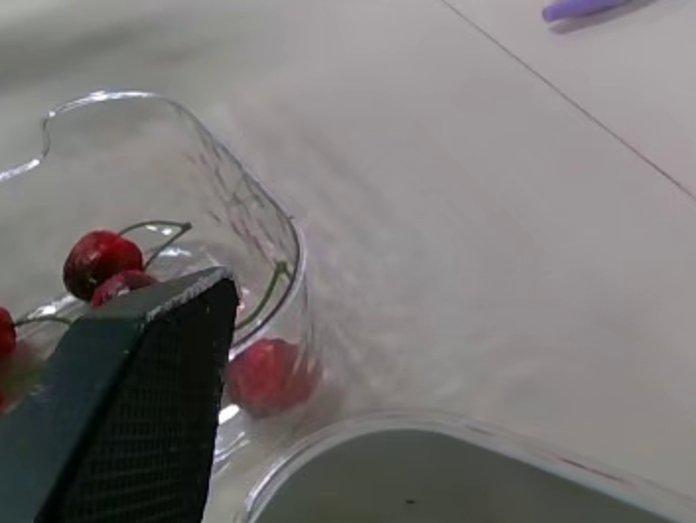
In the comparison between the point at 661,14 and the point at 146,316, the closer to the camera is the point at 146,316.
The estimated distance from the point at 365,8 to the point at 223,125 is 128 mm.
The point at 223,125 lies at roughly 414 mm from the camera.
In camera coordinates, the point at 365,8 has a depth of 474 mm.
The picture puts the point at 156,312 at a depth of 78 mm.
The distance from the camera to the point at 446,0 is 468 mm.
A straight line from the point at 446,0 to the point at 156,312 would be 431 mm long.
